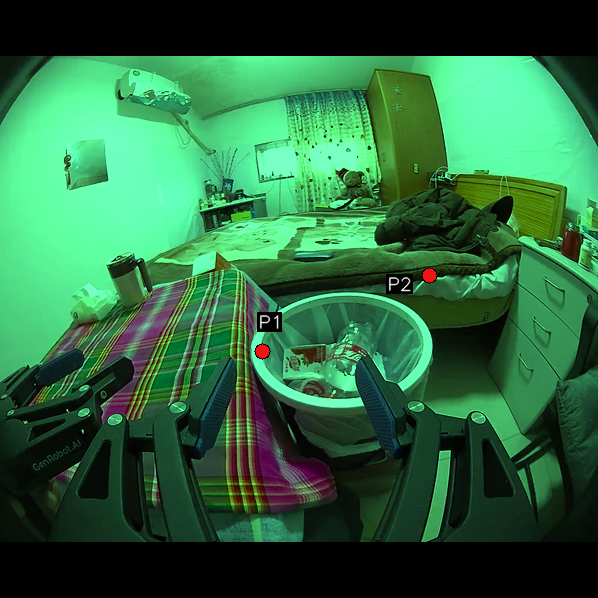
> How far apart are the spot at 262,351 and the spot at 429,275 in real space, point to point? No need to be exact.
2 feet
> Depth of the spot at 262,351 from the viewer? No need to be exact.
1 foot
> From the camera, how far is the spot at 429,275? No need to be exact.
2 feet
